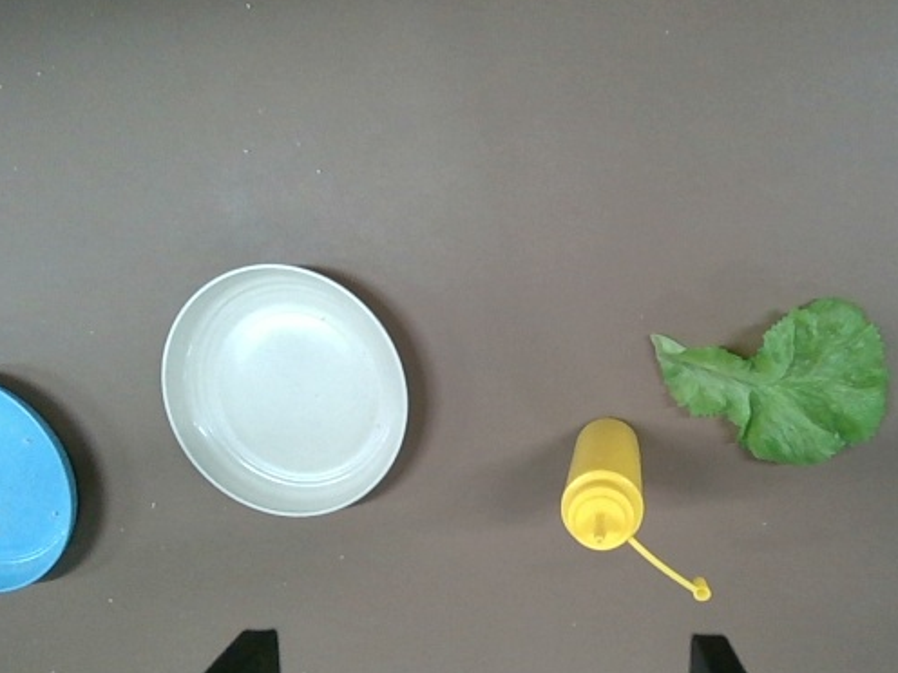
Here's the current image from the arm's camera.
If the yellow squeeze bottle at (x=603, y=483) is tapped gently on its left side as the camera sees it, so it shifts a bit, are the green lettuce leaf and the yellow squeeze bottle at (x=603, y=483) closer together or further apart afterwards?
closer together

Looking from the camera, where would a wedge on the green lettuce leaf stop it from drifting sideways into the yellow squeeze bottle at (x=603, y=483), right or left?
left

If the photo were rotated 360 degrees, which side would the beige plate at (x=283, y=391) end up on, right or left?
left

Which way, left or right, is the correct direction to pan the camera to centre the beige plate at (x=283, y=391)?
left

